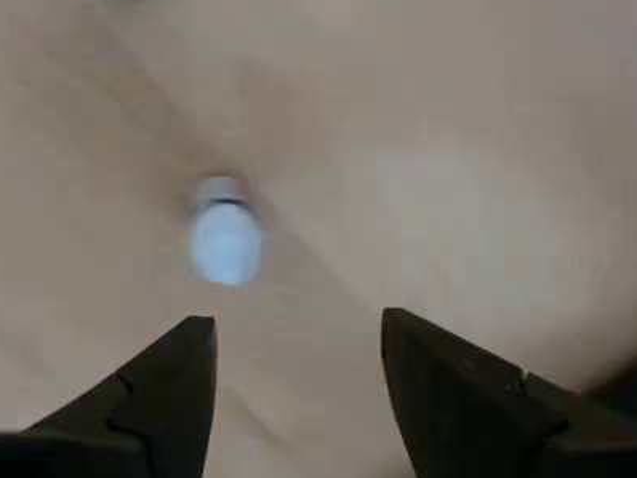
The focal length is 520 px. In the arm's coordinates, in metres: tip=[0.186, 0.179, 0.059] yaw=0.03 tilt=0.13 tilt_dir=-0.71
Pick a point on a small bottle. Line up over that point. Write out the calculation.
Small bottle: pixel (224, 231)
Going straight down, the gripper lands at: (263, 203)
Error right in the image ≈ -0.014 m
Error up in the image ≈ -0.003 m
Image right, in the arm's axes = (cos(yaw), sin(yaw)) = (cos(0.03), sin(0.03)) = (1.000, 0.030)
Image up, in the arm's axes = (-sin(yaw), cos(yaw)) = (-0.030, 1.000)
Move = error right × image right + error up × image up = -0.014 × (1.000, 0.030) + (-0.003) × (-0.030, 1.000) = (-0.014, -0.003) m
Goal = tip + move = (0.186, 0.179) + (-0.014, -0.003) = (0.172, 0.176) m
Distance to move = √((-0.014)² + (-0.003)²) = 0.014 m
Lined up to begin with (within 0.02 m)? 0.014 < 0.02, so yes
